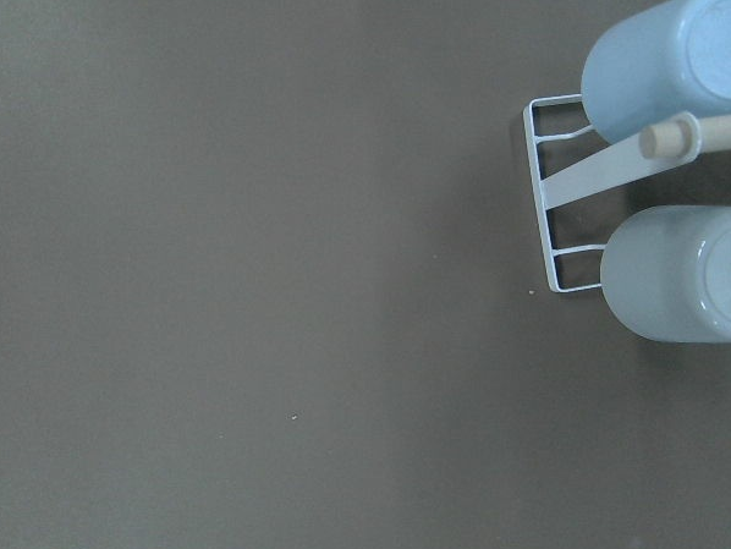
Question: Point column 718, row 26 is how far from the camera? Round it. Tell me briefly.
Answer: Roughly 9 inches from the viewpoint.

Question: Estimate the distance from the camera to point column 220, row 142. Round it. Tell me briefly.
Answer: Around 15 inches.

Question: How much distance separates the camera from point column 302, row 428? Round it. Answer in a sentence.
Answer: The camera is 15 inches from point column 302, row 428.

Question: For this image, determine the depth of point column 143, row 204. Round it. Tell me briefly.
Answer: 15 inches.

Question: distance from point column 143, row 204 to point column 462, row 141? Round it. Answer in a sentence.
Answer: It comes to 9 inches.

